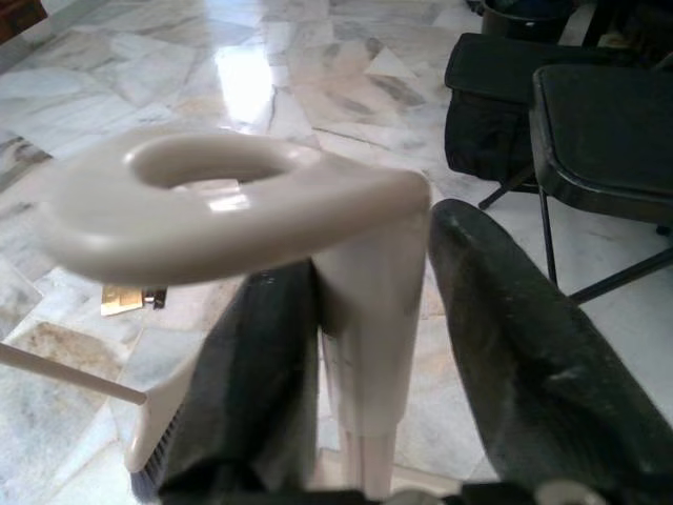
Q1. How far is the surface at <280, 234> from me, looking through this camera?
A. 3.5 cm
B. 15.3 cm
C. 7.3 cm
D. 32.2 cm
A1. C.

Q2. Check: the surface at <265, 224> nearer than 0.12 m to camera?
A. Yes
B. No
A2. A.

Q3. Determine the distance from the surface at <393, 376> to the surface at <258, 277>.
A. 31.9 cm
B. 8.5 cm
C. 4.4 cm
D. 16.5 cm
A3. C.

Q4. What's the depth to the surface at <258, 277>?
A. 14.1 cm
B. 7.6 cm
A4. B.

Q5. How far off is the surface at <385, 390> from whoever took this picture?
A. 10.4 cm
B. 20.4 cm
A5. A.

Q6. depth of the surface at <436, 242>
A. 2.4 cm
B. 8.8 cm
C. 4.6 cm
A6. B.

